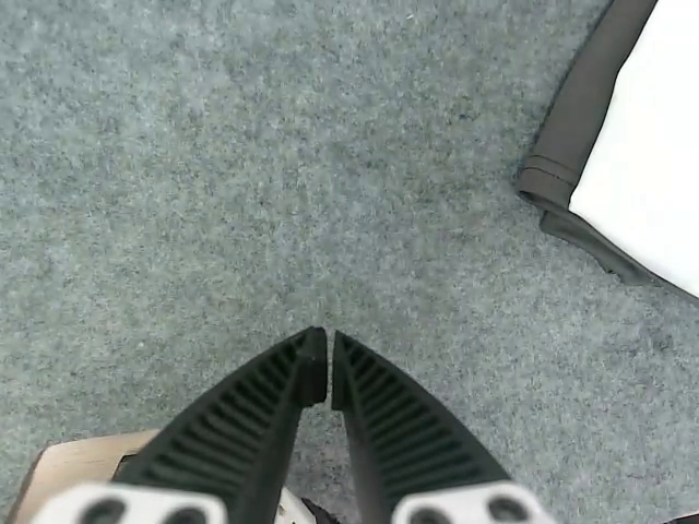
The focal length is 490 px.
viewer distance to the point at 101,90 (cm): 22.6
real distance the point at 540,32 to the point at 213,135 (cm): 17.5
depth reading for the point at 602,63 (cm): 24.6
